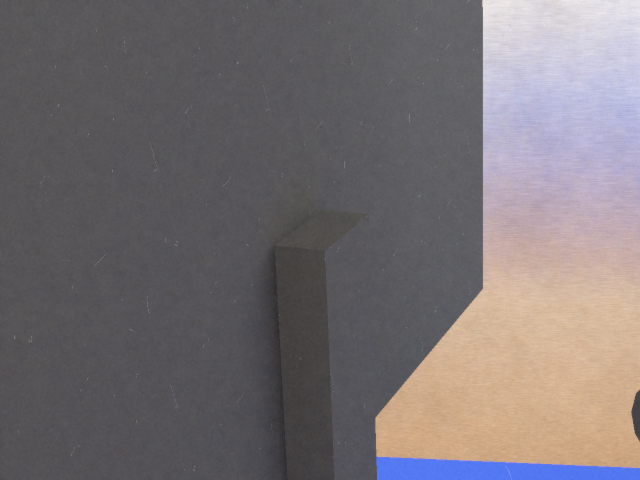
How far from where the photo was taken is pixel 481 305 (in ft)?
4.369

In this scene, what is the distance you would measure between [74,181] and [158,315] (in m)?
0.083

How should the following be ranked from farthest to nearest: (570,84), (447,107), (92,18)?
(570,84) > (447,107) > (92,18)

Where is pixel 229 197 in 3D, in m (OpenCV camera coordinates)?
(-0.038, -0.018, 0.575)

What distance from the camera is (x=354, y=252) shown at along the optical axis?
25.30 inches

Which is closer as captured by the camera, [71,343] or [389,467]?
[71,343]

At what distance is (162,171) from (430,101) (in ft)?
1.055

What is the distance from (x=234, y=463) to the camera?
23.76 inches

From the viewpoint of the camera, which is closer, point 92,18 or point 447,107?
point 92,18

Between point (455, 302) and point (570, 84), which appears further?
point (570, 84)

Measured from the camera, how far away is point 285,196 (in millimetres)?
628

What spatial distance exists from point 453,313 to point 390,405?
50.4cm

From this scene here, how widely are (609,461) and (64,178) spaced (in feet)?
3.318

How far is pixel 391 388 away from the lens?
792mm

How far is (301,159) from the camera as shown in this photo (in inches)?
25.23

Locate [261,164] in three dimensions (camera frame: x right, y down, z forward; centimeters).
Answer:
(-2.6, -3.4, 60.1)

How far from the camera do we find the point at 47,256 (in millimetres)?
453

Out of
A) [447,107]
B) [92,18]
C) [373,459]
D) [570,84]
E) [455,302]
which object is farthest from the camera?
[570,84]

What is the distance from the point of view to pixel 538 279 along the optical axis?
131.3 cm

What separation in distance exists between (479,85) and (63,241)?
491 millimetres

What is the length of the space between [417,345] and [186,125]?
1.100ft

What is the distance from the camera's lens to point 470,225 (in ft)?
2.992

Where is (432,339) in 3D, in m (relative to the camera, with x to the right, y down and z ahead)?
(0.071, 0.063, 0.857)
